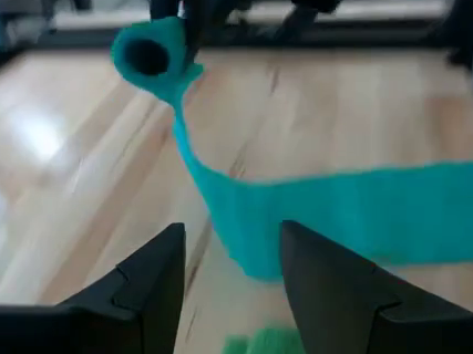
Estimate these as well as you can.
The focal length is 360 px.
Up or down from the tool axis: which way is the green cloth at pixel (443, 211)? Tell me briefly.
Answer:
Shift down.
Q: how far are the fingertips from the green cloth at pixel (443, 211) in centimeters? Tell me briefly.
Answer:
That's about 26.3 cm.
